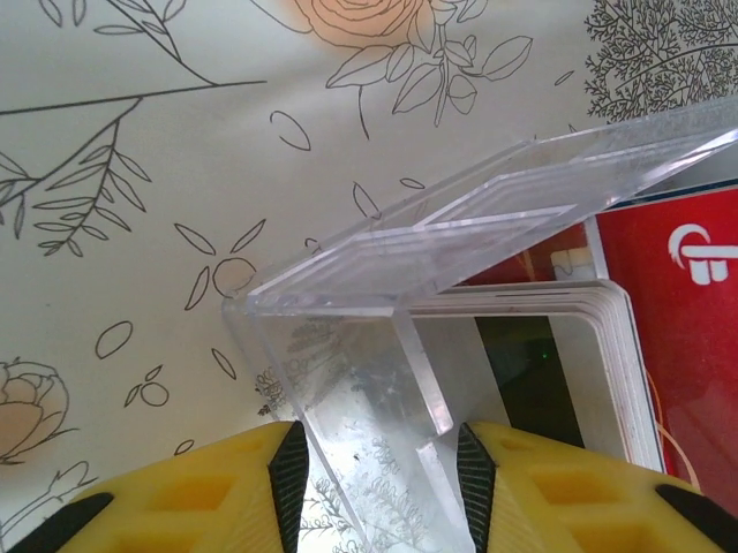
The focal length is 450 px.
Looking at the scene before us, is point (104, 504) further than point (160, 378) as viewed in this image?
No

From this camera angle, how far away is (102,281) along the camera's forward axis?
8.4cm

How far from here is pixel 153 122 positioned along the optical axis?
0.09 m

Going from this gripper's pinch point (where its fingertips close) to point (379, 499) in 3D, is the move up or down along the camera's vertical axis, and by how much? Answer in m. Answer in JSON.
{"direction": "down", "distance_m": 0.023}

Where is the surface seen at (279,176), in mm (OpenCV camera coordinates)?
(-20, -22, 98)

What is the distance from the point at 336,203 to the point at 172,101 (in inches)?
1.54

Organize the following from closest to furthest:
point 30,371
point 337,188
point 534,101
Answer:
point 30,371 → point 337,188 → point 534,101

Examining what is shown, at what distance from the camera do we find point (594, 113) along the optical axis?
0.14m

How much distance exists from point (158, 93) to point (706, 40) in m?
0.19

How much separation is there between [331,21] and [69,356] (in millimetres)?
87

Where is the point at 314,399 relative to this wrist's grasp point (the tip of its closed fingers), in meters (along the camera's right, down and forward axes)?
(-0.016, -0.006, 0.012)

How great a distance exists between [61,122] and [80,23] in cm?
1.8

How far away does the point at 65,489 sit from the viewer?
8.6cm

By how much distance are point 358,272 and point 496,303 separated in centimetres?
2.6

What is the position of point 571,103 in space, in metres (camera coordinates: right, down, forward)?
(0.060, -0.053, 0.135)

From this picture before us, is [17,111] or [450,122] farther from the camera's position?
[450,122]

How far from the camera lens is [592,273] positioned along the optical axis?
0.287 feet

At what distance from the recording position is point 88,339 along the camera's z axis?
8.5 cm

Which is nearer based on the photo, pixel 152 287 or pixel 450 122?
pixel 152 287

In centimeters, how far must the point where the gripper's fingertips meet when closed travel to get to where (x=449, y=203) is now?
5.7

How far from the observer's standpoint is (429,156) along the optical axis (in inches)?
4.50

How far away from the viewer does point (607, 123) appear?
5.62 inches

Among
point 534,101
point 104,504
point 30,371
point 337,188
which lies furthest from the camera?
point 534,101

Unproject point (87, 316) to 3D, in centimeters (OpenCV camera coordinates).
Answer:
(-5.4, 0.7, 8.4)

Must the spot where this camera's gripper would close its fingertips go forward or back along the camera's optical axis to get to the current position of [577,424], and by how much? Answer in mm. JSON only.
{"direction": "back", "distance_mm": 20}

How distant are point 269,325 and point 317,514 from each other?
0.05 m

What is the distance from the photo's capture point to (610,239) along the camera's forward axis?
88mm
